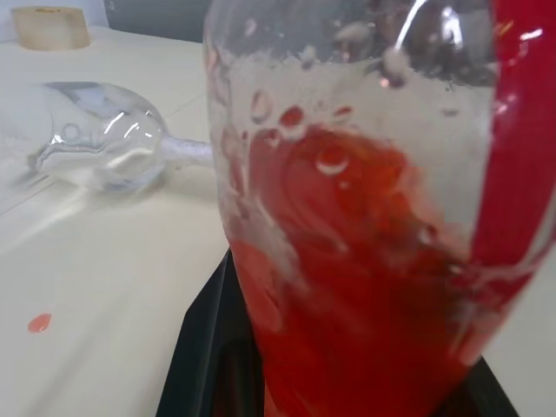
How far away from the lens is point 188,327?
0.063 meters

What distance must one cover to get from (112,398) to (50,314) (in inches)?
2.10

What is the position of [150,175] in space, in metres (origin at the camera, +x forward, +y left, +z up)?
(0.204, 0.076, 0.021)

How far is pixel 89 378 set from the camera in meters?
0.130

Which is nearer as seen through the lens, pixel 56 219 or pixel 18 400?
pixel 18 400

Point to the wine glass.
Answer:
[103, 148]

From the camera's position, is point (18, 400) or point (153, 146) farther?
point (153, 146)

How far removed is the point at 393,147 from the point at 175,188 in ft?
0.454

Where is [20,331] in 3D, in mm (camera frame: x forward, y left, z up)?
(143, 110, -52)

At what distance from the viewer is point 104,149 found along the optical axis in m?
0.192

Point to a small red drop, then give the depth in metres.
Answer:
(40, 323), 0.146 metres

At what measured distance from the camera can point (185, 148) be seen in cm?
18.8

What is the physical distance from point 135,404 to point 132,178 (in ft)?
0.407

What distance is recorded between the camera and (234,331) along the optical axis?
0.210 ft

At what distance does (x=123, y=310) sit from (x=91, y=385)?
35 millimetres

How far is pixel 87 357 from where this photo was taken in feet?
0.449

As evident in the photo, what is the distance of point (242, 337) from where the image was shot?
6.4 centimetres

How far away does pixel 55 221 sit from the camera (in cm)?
19.6
